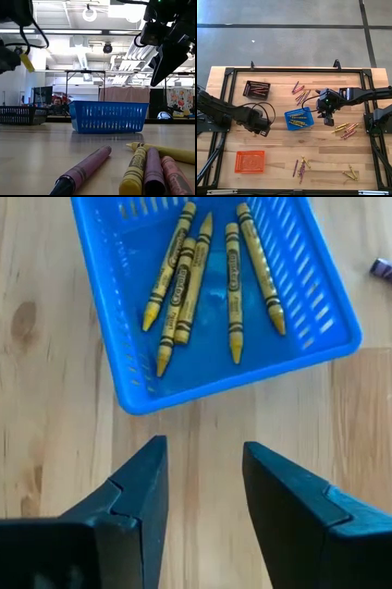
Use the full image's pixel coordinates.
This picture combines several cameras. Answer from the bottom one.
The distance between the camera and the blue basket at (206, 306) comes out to 0.224 m.
